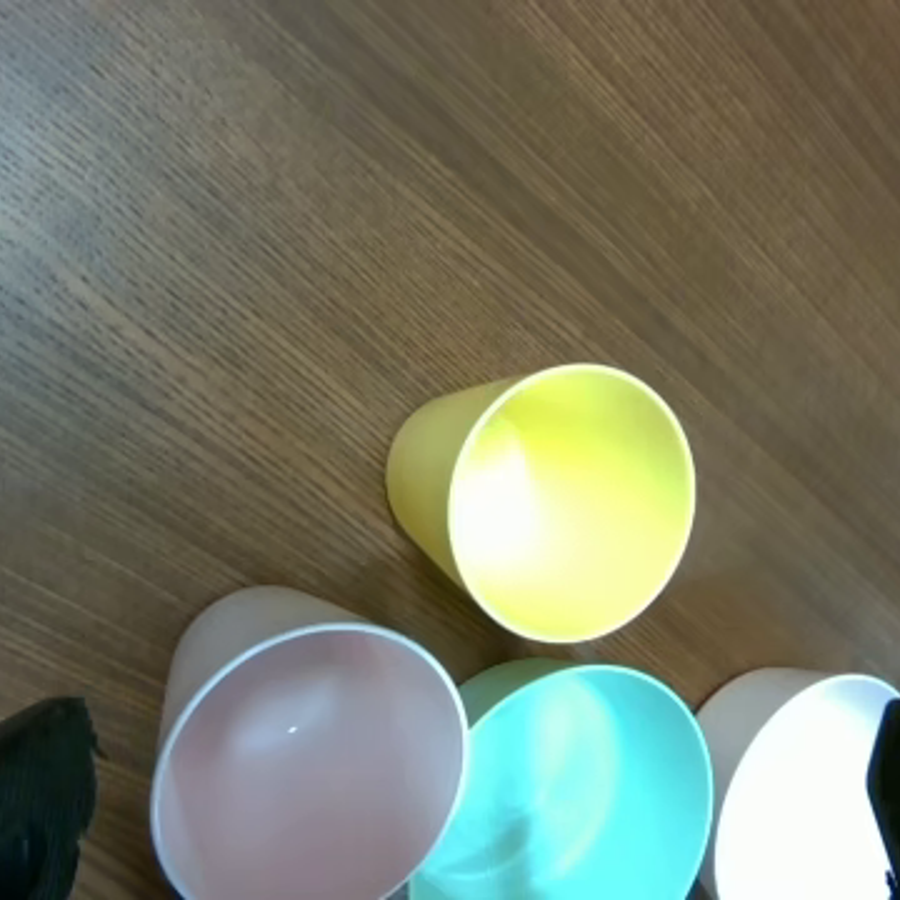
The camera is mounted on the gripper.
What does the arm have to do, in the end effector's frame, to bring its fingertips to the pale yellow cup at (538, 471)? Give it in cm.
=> Move the gripper 1.9 cm right, 6.1 cm down and 18.6 cm forward.
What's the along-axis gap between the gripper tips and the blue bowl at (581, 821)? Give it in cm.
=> 15.8 cm forward.
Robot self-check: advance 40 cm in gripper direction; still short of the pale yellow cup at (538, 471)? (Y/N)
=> N
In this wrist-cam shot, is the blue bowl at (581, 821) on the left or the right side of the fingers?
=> Right, that's it.
